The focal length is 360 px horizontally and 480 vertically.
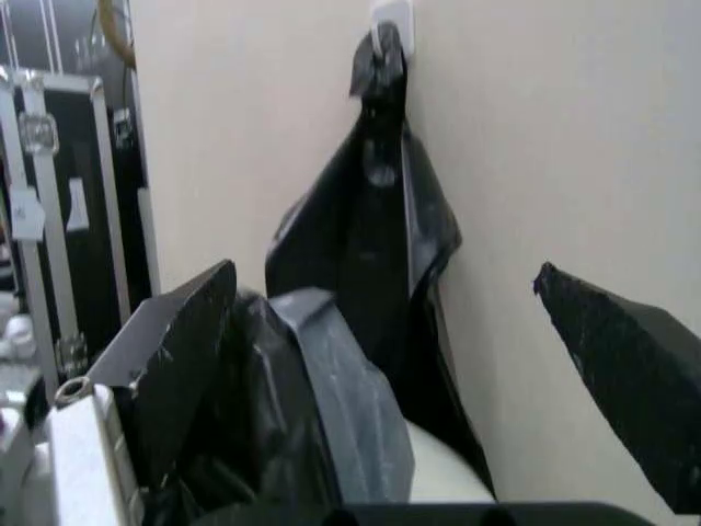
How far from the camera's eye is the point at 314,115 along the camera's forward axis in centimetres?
45.2

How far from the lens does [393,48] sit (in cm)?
35.1

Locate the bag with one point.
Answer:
[312,421]

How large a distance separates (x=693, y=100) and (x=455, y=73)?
0.571 ft

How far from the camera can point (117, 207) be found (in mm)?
1074

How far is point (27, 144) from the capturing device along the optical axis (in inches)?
35.54

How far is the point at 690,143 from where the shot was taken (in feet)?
0.80

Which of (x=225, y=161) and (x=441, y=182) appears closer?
(x=441, y=182)

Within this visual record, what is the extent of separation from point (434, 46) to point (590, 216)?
18.4 centimetres

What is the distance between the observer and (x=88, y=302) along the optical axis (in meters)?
1.06

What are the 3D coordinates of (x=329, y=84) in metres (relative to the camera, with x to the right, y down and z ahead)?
(-0.022, -0.167, 0.433)

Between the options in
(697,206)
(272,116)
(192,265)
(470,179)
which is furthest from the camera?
(192,265)

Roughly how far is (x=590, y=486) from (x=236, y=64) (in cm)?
58.2

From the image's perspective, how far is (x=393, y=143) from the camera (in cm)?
37.0

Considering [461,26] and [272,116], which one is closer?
[461,26]

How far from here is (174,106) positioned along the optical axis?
66.0 centimetres

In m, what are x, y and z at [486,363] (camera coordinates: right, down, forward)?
(0.140, 0.072, 0.355)

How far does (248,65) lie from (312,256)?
0.870 ft
